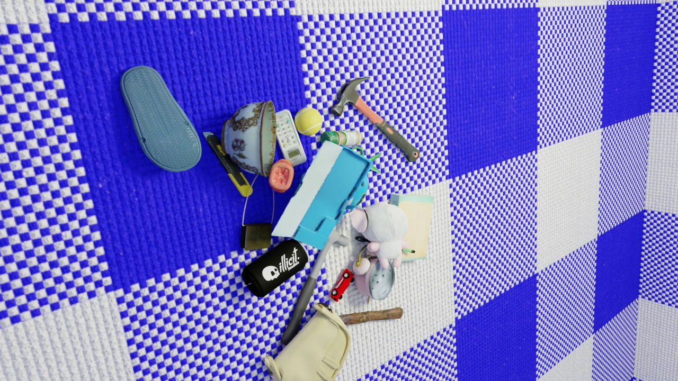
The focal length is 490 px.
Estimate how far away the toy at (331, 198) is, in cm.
119.6
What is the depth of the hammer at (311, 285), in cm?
122.6
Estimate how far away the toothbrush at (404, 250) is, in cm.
134.2
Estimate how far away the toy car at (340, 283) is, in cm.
129.5
